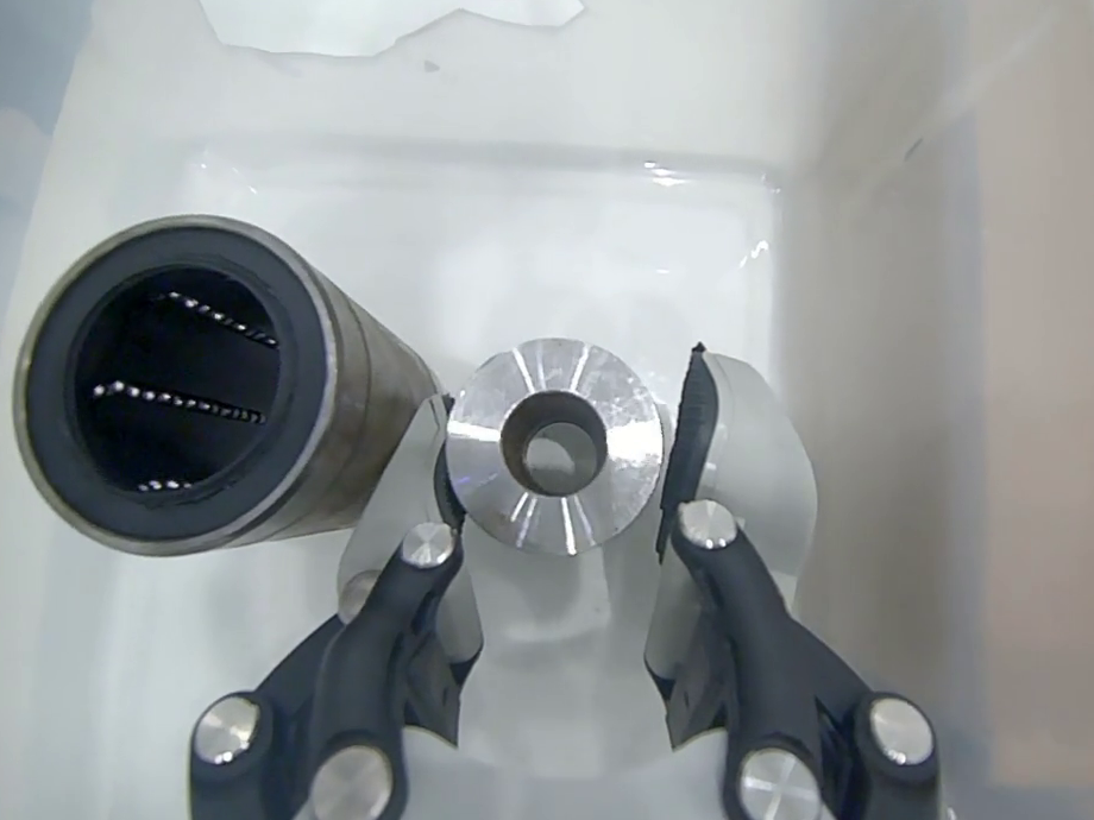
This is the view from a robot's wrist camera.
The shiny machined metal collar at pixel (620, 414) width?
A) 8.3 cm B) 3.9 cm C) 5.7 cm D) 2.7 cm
B)

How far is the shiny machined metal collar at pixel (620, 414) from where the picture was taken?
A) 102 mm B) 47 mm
A)

